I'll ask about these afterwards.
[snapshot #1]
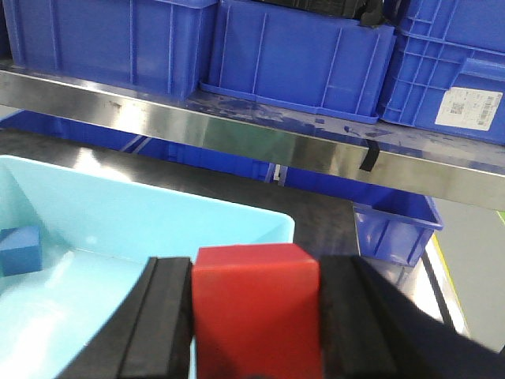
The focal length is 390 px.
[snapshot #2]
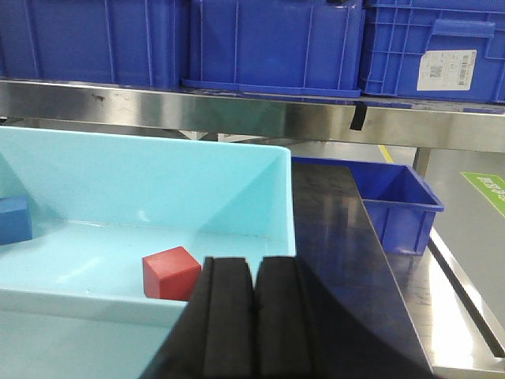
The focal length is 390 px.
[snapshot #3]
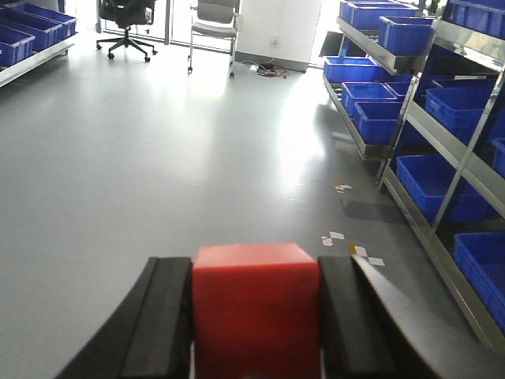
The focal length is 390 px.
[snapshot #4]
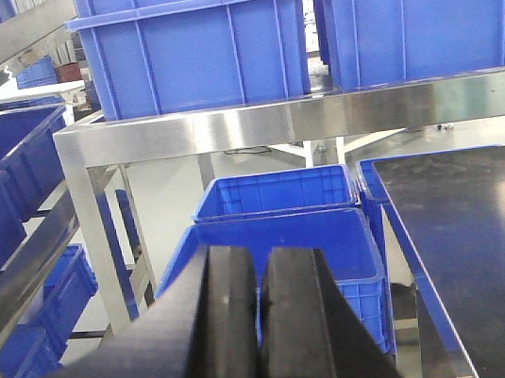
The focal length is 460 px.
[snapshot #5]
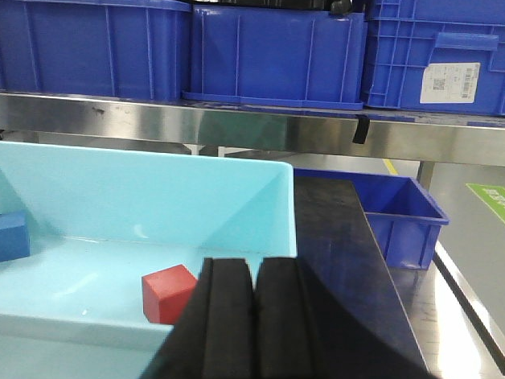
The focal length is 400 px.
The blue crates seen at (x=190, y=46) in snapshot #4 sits 67.3 centimetres from the camera.
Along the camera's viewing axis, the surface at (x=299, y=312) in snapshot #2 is 8.6 centimetres out.
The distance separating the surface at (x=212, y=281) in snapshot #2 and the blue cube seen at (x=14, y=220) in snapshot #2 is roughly 34.8 centimetres.
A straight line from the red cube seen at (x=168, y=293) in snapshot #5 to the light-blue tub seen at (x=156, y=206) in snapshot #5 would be 13.6 centimetres long.
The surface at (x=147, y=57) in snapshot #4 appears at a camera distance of 68.1 centimetres.
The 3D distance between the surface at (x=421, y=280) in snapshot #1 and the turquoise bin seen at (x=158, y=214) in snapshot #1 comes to 98.0 centimetres.
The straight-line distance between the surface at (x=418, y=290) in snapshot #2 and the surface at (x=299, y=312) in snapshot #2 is 105.7 centimetres.
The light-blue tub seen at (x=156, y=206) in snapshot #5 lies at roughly 41.1 centimetres from the camera.
